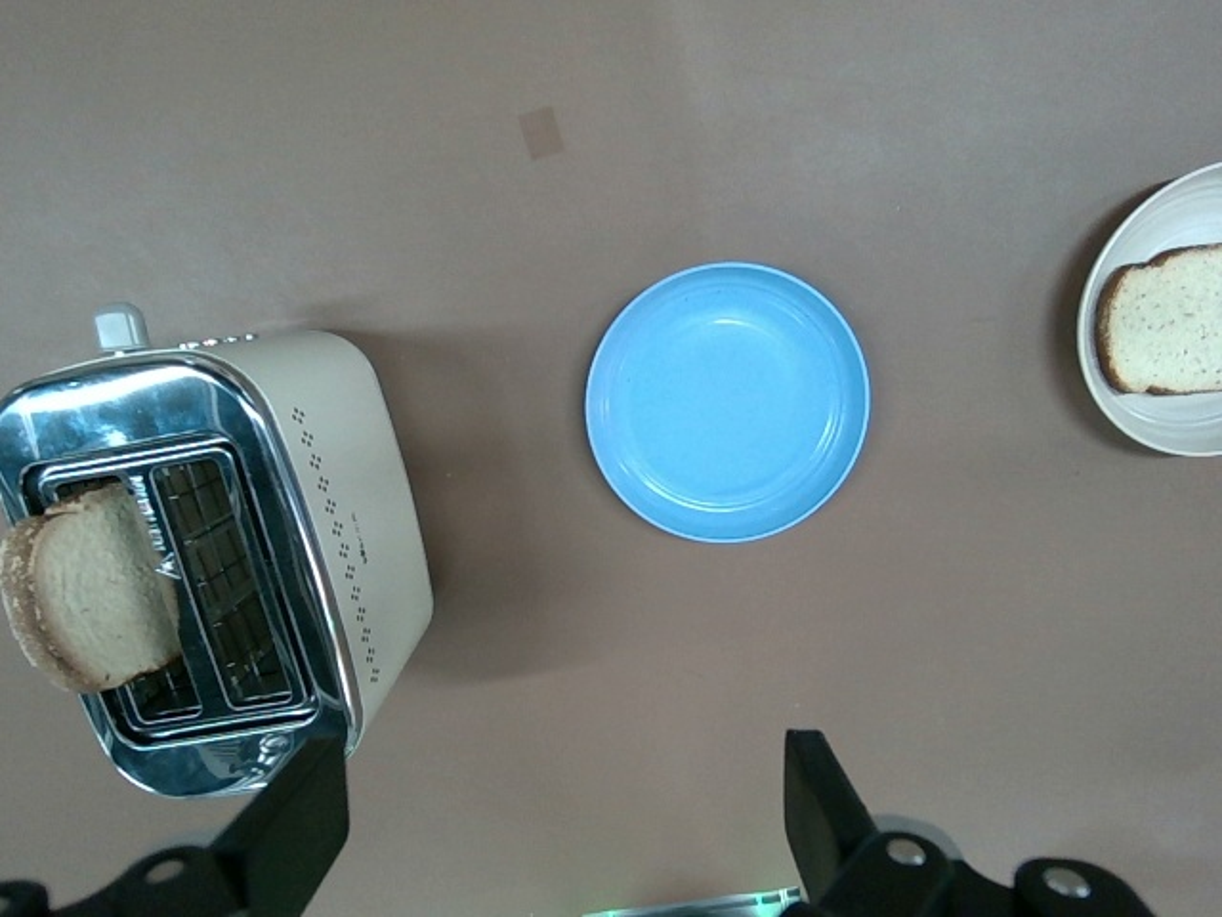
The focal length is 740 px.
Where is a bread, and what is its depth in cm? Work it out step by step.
Location: (90, 606)
Edges: (50, 507), (123, 682)
Size in the image = sqrt((123 - 50)^2 + (682 - 507)^2) = 190 px
Actual size ≈ 9.6 cm
Distance from the camera = focal length * actual size / size in the image = 740 * 9.6 / 190 = 37.4 cm
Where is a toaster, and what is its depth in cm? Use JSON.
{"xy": [252, 444], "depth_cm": 36.9}
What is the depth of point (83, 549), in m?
0.37
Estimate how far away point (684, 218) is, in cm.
51.3
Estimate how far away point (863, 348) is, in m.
0.53
